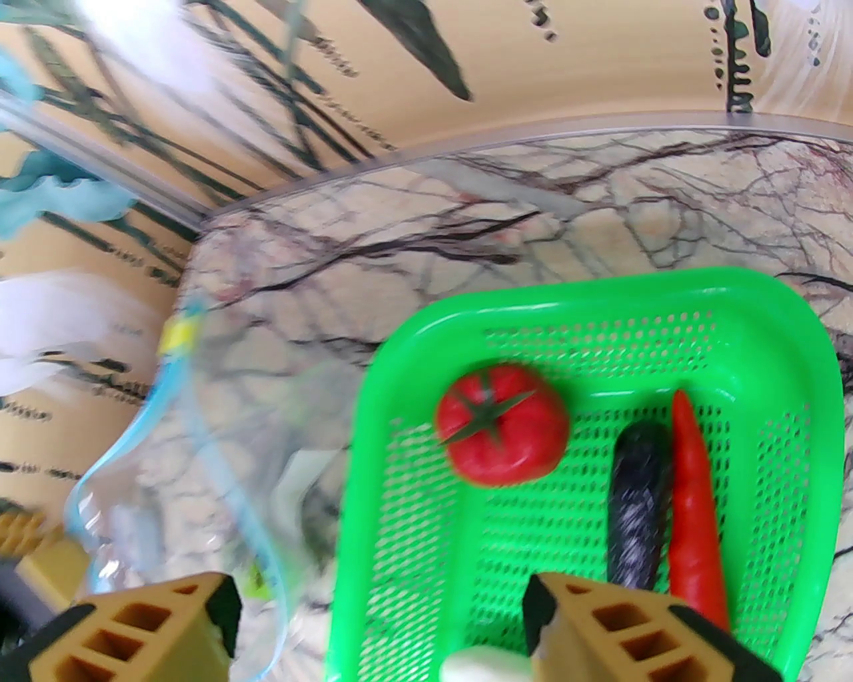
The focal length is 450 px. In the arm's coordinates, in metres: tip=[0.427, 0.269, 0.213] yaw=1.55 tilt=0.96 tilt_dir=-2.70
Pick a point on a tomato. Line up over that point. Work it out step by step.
Tomato: at (502, 422)
Where the gripper would land: (568, 512)
Error right in the image ≈ -0.023 m
Error up in the image ≈ 0.056 m
Image right, in the arm's axes = (cos(yaw), sin(yaw)) = (cos(1.55), sin(1.55)) = (0.021, 1.000)
Image up, in the arm's axes = (-sin(yaw), cos(yaw)) = (-1.000, 0.021)
Move = error right * image right + error up * image up = -0.023 * (0.021, 1.000) + 0.056 * (-1.000, 0.021) = (-0.056, -0.022) m
New position = tip + move = (0.427, 0.269) + (-0.056, -0.022) = (0.371, 0.247) m
Length of the move = sqrt((-0.056)^2 + (-0.022)^2) = 0.060 m
Already lined up (within 0.02 m)? 0.060 >= 0.02, so no
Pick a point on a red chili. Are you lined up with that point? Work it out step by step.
Red chili: at (697, 581)
Where the gripper would land: (568, 512)
Error right in the image ≈ 0.085 m
Error up in the image ≈ -0.051 m
Image right, in the arm's axes = (cos(yaw), sin(yaw)) = (cos(1.55), sin(1.55)) = (0.021, 1.000)
Image up, in the arm's axes = (-sin(yaw), cos(yaw)) = (-1.000, 0.021)
Move = error right * image right + error up * image up = 0.085 * (0.021, 1.000) + (-0.051) * (-1.000, 0.021) = (0.053, 0.084) m
New position = tip + move = (0.427, 0.269) + (0.053, 0.084) = (0.480, 0.353) m
Length of the move = sqrt(0.053^2 + 0.084^2) = 0.099 m
Lined up (within 0.02 m)? 0.099 >= 0.02, so no
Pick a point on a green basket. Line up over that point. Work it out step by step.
Green basket: at (440, 555)
Where the gripper would land: (568, 512)
Error right in the image ≈ -0.086 m
Error up in the image ≈ -0.024 m
Image right, in the arm's axes = (cos(yaw), sin(yaw)) = (cos(1.55), sin(1.55)) = (0.021, 1.000)
Image up, in the arm's axes = (-sin(yaw), cos(yaw)) = (-1.000, 0.021)
Move = error right * image right + error up * image up = -0.086 * (0.021, 1.000) + (-0.024) * (-1.000, 0.021) = (0.022, -0.087) m
New position = tip + move = (0.427, 0.269) + (0.022, -0.087) = (0.449, 0.182) m
Length of the move = sqrt(0.022^2 + (-0.087)^2) = 0.090 m
Already lined up (within 0.02 m)? 0.090 >= 0.02, so no
